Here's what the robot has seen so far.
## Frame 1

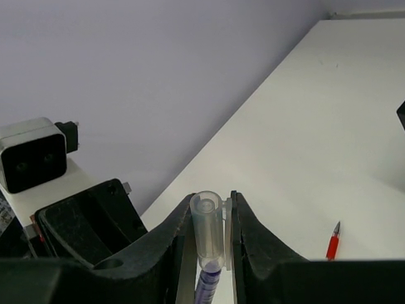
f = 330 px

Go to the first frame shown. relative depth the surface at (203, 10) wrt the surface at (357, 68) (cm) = 12
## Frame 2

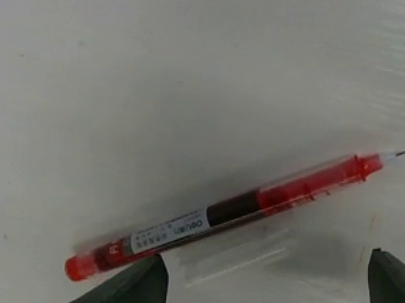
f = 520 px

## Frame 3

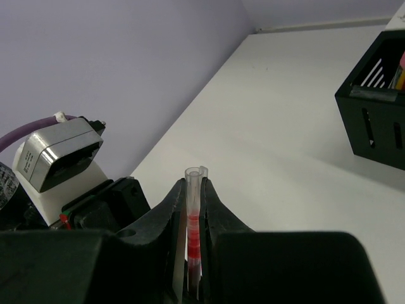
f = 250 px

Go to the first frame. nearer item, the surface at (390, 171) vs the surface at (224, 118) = surface at (390, 171)
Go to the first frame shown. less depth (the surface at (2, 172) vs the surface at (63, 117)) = surface at (2, 172)
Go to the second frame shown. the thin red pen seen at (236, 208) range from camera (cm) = 17
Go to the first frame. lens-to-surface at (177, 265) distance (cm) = 8
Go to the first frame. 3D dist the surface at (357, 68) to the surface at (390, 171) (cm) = 25
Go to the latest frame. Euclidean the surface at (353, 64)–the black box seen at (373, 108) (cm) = 26
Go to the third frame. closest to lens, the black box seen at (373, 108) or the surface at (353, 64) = black box seen at (373, 108)
